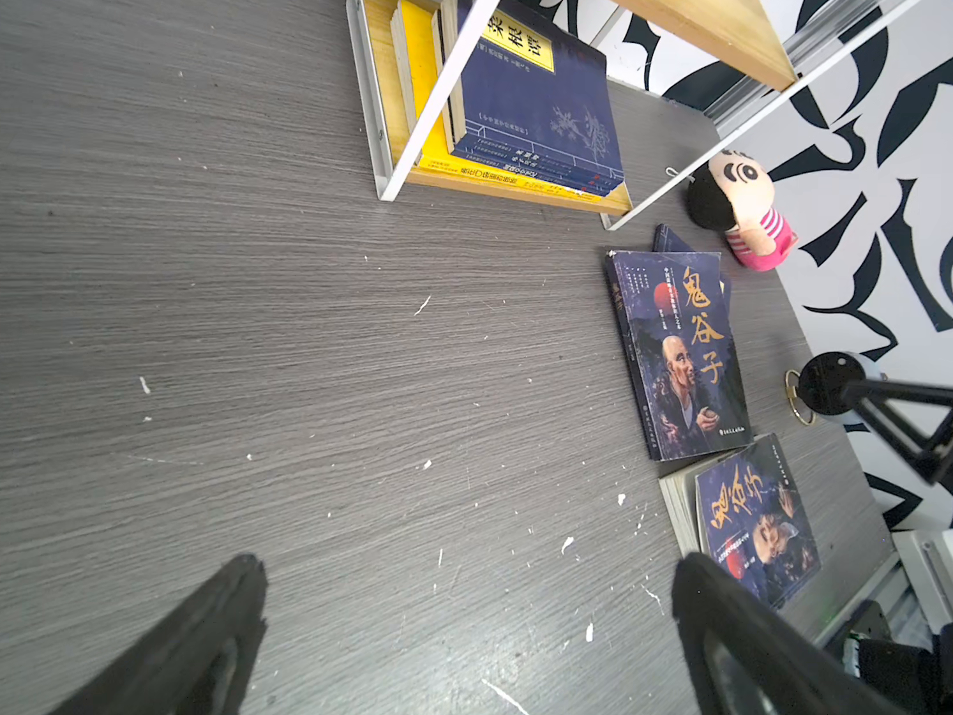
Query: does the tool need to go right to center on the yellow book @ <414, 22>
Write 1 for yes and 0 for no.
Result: 0
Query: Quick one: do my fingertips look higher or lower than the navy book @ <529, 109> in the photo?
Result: In the photo, the fingertips appear lower than the navy book @ <529, 109>.
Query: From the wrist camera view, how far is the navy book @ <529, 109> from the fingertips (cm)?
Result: 36.6 cm from the fingertips.
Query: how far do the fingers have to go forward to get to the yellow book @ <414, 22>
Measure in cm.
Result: 37.9 cm more.
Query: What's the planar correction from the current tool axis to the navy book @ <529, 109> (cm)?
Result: Move 5.9 cm to the right and 8.5 cm up.
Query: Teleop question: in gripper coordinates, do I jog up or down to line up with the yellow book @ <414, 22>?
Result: It's up.
